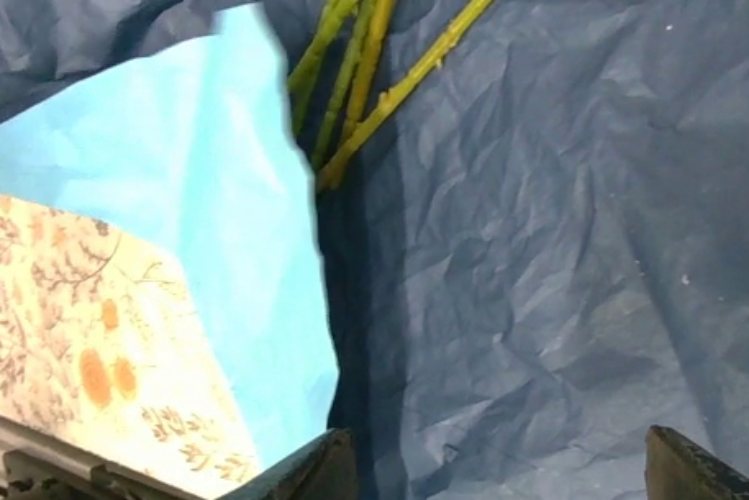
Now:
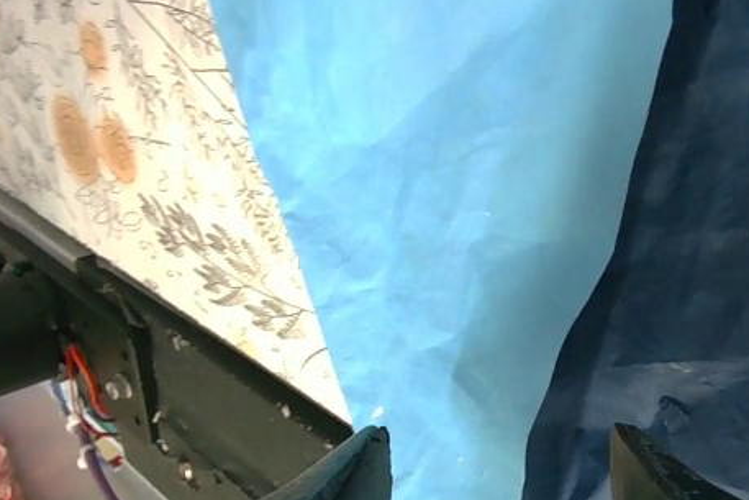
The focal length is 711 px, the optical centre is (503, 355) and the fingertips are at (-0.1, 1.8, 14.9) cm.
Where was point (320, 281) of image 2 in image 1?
[253, 423]
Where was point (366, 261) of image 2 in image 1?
[268, 406]
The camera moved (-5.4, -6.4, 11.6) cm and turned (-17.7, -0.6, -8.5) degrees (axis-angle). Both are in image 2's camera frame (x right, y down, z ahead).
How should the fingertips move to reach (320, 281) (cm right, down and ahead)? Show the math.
In image 1: (253, 423)
Lens distortion: small
Corrected for the turn = (253, 423) rotated by (17.7, 0.6, 8.5) degrees = (264, 163)
Shift in y = 163 − 281 = -118 px
Pixels from centre = 163 − 355 = -192 px
Depth = (focal length × move down − pixels from centre × move ahead) ÷ shift = (711 × (-6.4) − (-192) × 11.6) ÷ (-118) = (-4550.4 − (-2227.2)) ÷ (-118) = -2323.2 ÷ (-118) = 19.7 cm
Right of the camera = (x − centre x) × depth ÷ focal length = (320 − 503) × 19.7 ÷ 711 = -5.1 cm
Down from the camera = (y − centre y) × depth ÷ focal length = (281 − 355) × 19.7 ÷ 711 = -2.1 cm
From the fingertips = (right, down, depth) − fingertips = (-5.1, -2.1, 19.7) − (-0.1, 1.8, 14.9) = (-5.0, -3.9, 4.8) cm
Between the fingers? no
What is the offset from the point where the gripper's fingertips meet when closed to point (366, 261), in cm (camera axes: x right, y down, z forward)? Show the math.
In image 1: (268, 406)
Lens distortion: small
Corrected for the turn = (268, 406) rotated by (17.7, 0.6, 8.5) degrees = (280, 148)
Shift in y = 148 − 261 = -113 px
Pixels from centre = 148 − 355 = -207 px
Depth = (focal length × move down − pixels from centre × move ahead) ÷ shift = (711 × (-6.4) − (-207) × 11.6) ÷ (-113) = (-4550.4 − (-2401.2)) ÷ (-113) = -2149.2 ÷ (-113) = 19.0 cm
Right of the camera = (x − centre x) × depth ÷ focal length = (366 − 503) × 19.0 ÷ 711 = -3.7 cm
Down from the camera = (y − centre y) × depth ÷ focal length = (261 − 355) × 19.0 ÷ 711 = -2.5 cm
From the fingertips = (right, down, depth) − fingertips = (-3.7, -2.5, 19.0) − (-0.1, 1.8, 14.9) = (-3.6, -4.3, 4.1) cm
Between the fingers? no
